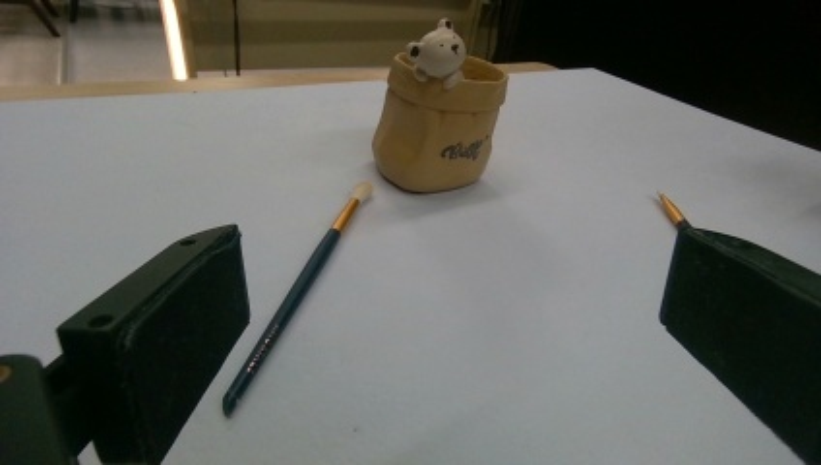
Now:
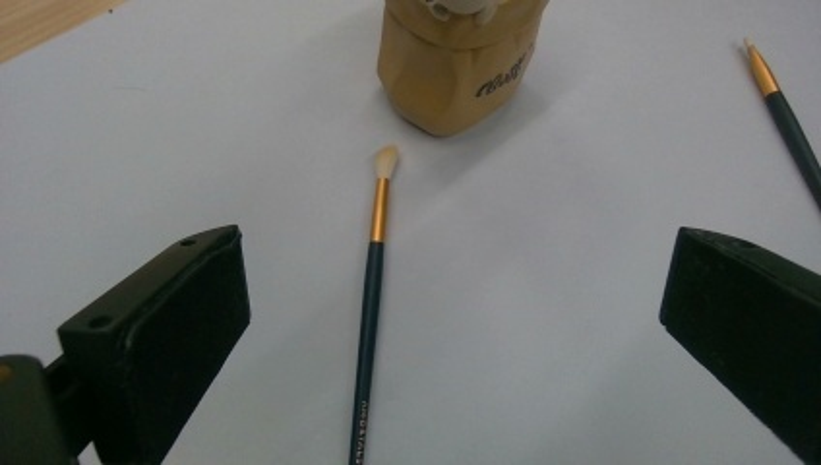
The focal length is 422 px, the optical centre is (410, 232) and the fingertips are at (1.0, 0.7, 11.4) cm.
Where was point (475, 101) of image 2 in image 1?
[440, 160]
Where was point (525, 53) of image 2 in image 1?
[482, 140]
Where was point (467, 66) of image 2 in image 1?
[435, 125]
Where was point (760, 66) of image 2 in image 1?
[669, 207]
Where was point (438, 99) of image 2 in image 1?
[410, 150]
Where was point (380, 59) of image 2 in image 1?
[375, 134]
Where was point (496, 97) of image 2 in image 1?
[457, 168]
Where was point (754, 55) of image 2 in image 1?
[664, 200]
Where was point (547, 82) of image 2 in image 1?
[500, 183]
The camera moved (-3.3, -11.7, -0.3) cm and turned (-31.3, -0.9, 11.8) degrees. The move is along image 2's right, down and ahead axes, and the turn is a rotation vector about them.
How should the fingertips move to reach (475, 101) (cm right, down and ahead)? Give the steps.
In image 1: (440, 160)
Lens distortion: small
With the camera's turn undone = (440, 160) rotated by (31.3, 0.9, -11.8) degrees = (408, -141)
Parallax in y = -141 - 101 = -242 px
Pixels from centre = -141 - 232 = -373 px
Depth = (focal length * move down - pixels from centre * move ahead) / parallax = (422 * (-11.7) - (-373) * (-0.3)) / (-242) = (-4937.4 - 111.9) / (-242) = -5049.3 / (-242) = 20.9 cm
Right of the camera = (x - centre x) * depth / focal length = (475 - 410) * 20.9 / 422 = 3.2 cm
Down from the camera = (y - centre y) * depth / focal length = (101 - 232) * 20.9 / 422 = -6.5 cm
Offset = (right, down, depth) - fingertips = (3.2, -6.5, 20.9) - (1.0, 0.7, 11.4) = (2.2, -7.2, 9.5) cm
Between the fingers? no
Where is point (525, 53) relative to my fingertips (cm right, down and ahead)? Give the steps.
In image 1: (482, 140)
Lens distortion: small
With the camera's turn undone = (482, 140) rotated by (31.3, 0.9, -11.8) degrees = (458, -190)
Parallax in y = -190 - 53 = -243 px
Pixels from centre = -190 - 232 = -422 px
Depth = (focal length * move down - pixels from centre * move ahead) / parallax = (422 * (-11.7) - (-422) * (-0.3)) / (-243) = (-4937.4 - 126.6) / (-243) = -5064 / (-243) = 20.8 cm
Right of the camera ~ 5.8 cm
Down from the camera ~ -9.0 cm
Offset = (right, down, depth) - fingertips = (5.8, -9.0, 20.8) - (1.0, 0.7, 11.4) = (4.8, -9.7, 9.4) cm
Between the fingers? no
